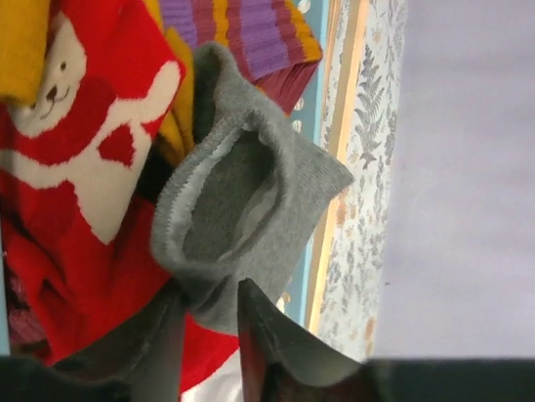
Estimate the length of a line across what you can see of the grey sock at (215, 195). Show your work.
Physical size ≈ 6.5 cm
Edges: (155, 256), (289, 122)
Size in pixels = √((289 − 155)² + (256 − 122)²) = 190 px
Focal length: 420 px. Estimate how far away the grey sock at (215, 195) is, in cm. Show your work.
Distance = focal length × physical size ÷ size in pixels = 420 × 6.5 ÷ 190 = 14.4 cm
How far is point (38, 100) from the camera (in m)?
0.135
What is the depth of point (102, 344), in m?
0.085
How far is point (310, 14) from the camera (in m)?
0.260
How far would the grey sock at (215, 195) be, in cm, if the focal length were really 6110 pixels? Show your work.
Distance = focal length × physical size ÷ size in pixels = 6110 × 6.5 ÷ 190 = 209.0 cm
